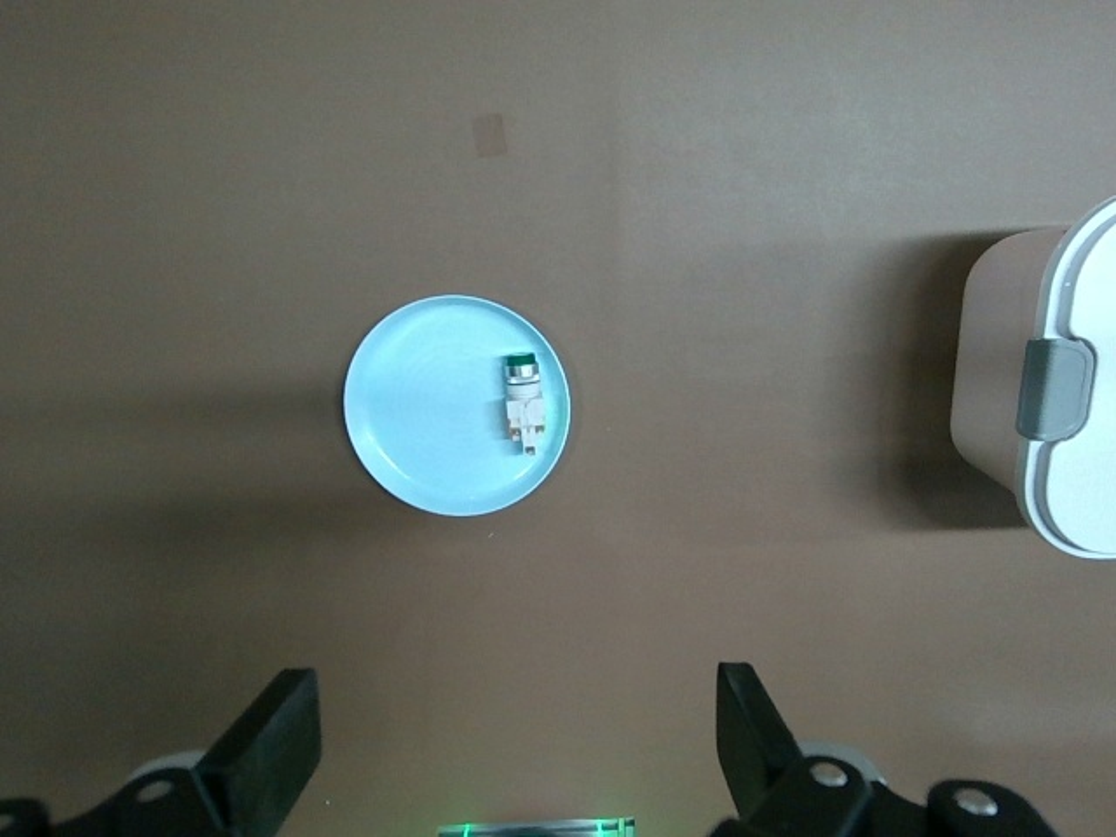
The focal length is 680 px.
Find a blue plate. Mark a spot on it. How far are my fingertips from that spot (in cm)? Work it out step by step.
Where the fingertips would meet: at (521, 680), depth ≈ 16.4 cm
Blue plate: at (424, 384), depth ≈ 56.5 cm
Forward = object depth − fingertip depth = 56.5 − 16.4 = 40.1 cm
Right of the fingertips ≈ -10.6 cm
Down from the fingertips ≈ -9.7 cm
Distance = √(forward² + right² + down²) = √(40.1² + (-10.6)² + (-9.7)²) = 42.6 cm
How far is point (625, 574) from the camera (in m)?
0.611
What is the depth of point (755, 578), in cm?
61.3
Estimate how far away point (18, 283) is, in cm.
54.4
